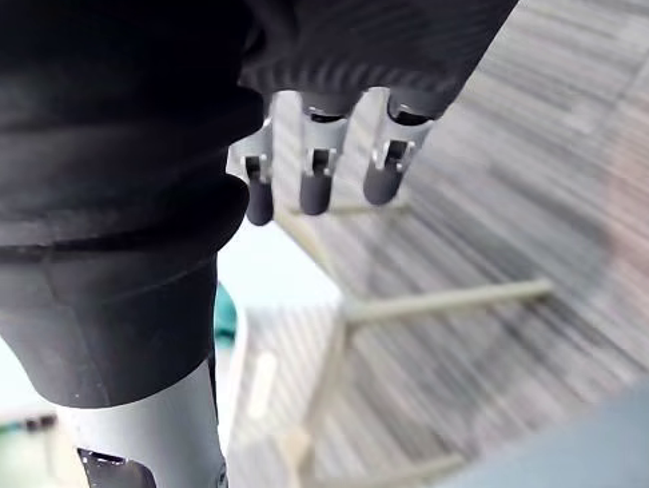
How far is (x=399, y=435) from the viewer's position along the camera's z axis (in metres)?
1.031

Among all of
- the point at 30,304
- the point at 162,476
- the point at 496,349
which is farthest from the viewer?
the point at 496,349

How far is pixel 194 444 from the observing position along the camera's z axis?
7.4 centimetres

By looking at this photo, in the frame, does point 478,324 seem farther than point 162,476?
Yes

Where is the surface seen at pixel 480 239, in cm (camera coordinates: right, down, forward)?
(29.6, -0.6, 79.4)

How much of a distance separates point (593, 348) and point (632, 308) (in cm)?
8.8

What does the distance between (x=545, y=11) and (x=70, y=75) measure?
2.618ft

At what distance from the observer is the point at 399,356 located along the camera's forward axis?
996mm

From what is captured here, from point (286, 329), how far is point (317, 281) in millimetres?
67

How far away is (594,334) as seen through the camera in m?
0.650

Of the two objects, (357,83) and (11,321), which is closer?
(11,321)

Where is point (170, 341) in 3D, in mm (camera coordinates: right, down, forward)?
(-24, 15, 61)

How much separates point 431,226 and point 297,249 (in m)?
0.453

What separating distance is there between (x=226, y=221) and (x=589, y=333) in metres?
0.749

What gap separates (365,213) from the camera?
3.407 feet

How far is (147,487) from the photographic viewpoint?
69 millimetres

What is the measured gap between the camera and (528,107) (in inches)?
27.43

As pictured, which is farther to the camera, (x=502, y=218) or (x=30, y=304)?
(x=502, y=218)

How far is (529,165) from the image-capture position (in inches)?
27.75

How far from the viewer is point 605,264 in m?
0.629

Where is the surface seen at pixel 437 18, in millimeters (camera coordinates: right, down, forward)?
(20, -41, 76)

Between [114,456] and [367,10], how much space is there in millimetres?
86

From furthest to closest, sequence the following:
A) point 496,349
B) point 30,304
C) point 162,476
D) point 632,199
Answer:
1. point 496,349
2. point 632,199
3. point 162,476
4. point 30,304
